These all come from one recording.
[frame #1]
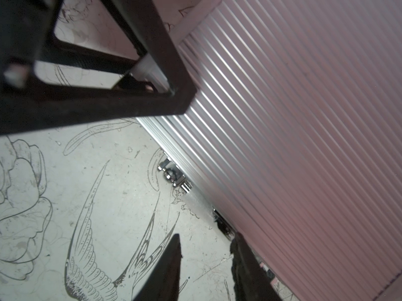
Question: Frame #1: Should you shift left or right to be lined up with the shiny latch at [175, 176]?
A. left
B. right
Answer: A.

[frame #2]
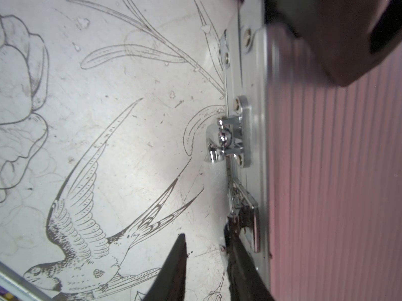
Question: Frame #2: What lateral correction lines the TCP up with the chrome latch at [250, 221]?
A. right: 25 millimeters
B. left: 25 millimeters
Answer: A.

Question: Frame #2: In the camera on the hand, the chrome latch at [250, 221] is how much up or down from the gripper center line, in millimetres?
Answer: Up: 8 millimeters.

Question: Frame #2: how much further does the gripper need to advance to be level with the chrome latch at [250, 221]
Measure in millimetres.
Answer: 8 millimeters.

